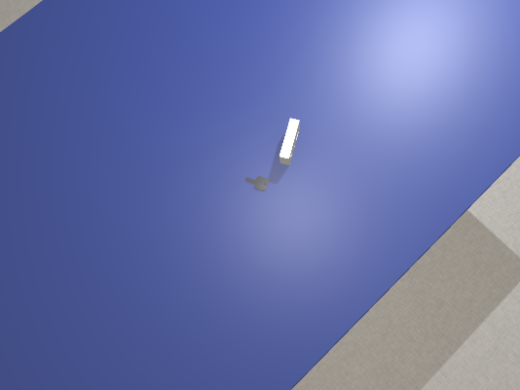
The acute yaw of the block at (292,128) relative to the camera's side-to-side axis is 74°.
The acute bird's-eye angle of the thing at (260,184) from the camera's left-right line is 19°.
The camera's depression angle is 76°.
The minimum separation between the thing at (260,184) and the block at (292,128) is 4.4 centimeters.
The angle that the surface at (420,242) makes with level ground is 0°.
